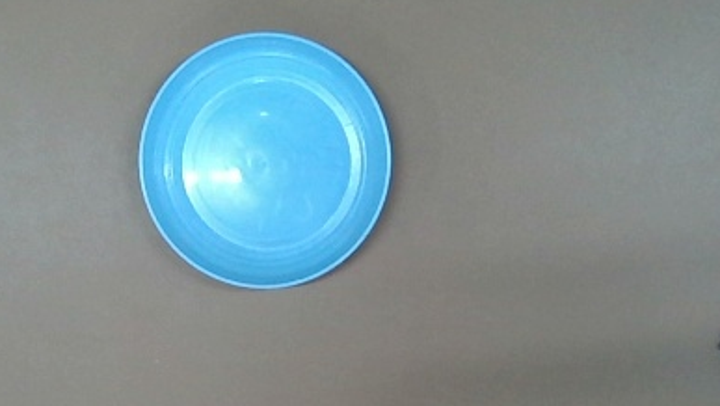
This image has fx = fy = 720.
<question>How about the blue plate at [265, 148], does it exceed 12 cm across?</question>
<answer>yes</answer>
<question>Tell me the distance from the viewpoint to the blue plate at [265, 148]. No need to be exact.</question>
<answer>about 0.59 m</answer>
